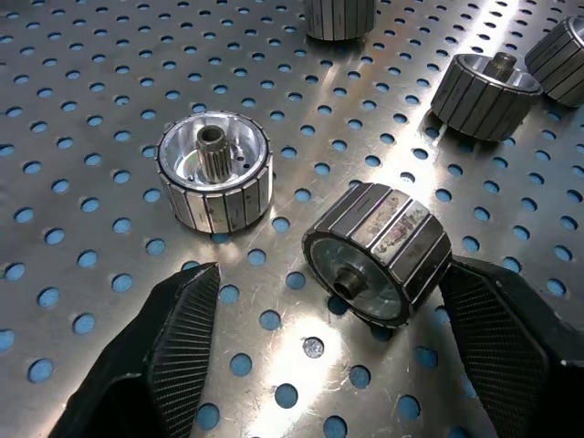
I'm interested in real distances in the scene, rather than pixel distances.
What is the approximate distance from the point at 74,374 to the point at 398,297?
3.36 inches

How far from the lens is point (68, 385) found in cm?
9.1

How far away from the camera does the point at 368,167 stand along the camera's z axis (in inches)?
5.50

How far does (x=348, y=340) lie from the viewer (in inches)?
4.04

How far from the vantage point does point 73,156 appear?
133 millimetres

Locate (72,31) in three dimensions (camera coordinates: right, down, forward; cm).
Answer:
(-10.8, -9.4, 17.5)

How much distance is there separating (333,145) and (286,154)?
20mm

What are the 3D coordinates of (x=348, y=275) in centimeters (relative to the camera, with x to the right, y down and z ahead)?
(1.5, 1.4, 9.4)

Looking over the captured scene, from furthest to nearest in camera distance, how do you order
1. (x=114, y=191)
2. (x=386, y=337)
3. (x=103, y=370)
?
(x=114, y=191)
(x=386, y=337)
(x=103, y=370)

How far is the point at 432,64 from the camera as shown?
7.15 inches

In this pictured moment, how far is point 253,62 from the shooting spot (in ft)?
0.56

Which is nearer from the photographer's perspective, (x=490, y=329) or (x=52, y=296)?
(x=490, y=329)

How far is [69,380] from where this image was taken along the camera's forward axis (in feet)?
0.30

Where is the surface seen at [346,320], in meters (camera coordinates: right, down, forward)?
(0.016, 0.029, 0.106)

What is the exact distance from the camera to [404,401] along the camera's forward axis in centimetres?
9.5

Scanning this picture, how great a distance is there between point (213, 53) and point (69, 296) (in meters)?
0.13

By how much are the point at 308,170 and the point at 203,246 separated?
4.9 cm

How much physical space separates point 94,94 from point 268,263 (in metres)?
0.11

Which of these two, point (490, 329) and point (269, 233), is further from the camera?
point (269, 233)

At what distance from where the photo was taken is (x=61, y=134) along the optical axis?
138 millimetres

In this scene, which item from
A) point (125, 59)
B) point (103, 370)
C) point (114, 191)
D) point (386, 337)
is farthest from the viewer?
point (125, 59)

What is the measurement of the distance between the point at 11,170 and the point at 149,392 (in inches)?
4.43

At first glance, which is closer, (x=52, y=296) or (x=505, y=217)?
(x=52, y=296)
